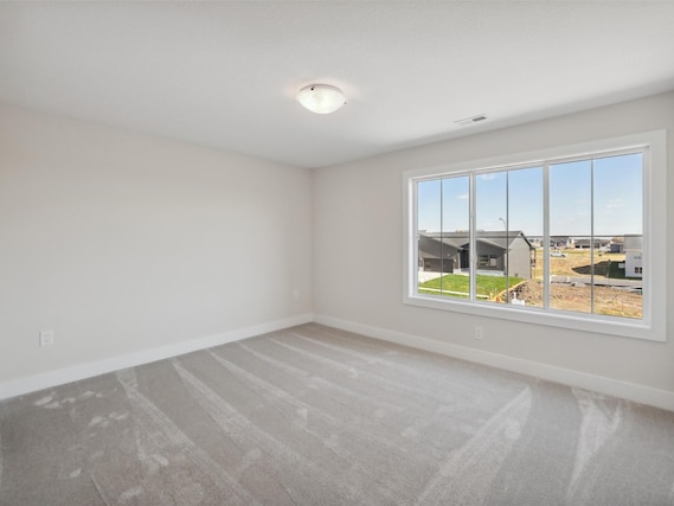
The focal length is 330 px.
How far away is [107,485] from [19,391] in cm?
179

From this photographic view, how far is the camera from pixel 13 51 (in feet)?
6.83

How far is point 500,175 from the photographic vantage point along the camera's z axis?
11.4 ft

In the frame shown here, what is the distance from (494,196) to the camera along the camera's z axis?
11.6 ft

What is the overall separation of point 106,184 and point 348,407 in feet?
10.3

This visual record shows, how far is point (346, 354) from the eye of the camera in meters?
3.77

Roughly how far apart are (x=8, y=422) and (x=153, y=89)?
2629 millimetres

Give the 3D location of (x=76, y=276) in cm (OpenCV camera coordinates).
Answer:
(-244, 22, 321)

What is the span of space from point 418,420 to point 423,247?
225 centimetres

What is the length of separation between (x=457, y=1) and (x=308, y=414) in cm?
274

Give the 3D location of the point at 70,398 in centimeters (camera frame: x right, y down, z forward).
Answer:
(-218, 120, 280)

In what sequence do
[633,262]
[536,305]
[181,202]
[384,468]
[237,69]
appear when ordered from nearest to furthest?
[384,468]
[237,69]
[633,262]
[536,305]
[181,202]

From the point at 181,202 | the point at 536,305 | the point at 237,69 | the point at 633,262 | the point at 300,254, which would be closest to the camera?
the point at 237,69

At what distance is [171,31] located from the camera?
1873 millimetres

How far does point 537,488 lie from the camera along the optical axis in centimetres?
171

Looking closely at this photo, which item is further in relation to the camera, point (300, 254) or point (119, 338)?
point (300, 254)

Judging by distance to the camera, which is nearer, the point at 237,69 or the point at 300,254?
the point at 237,69

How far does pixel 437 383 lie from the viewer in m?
3.00

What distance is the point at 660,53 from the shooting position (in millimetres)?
1965

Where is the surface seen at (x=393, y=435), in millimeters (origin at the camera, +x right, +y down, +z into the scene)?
(388, 1231, 2213)

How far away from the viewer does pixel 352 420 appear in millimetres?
2415

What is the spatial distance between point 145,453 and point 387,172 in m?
3.69
